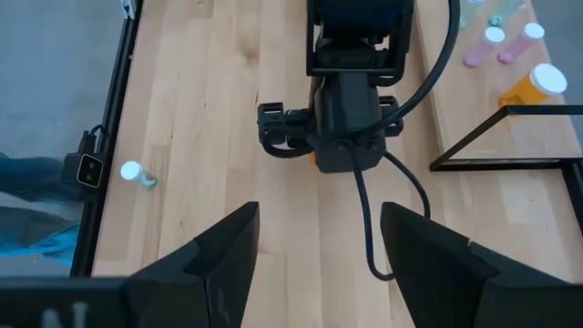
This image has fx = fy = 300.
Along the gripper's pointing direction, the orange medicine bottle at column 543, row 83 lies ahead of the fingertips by 29.0 centimeters.
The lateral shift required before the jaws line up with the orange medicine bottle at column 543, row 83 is 31.3 centimeters to the right.
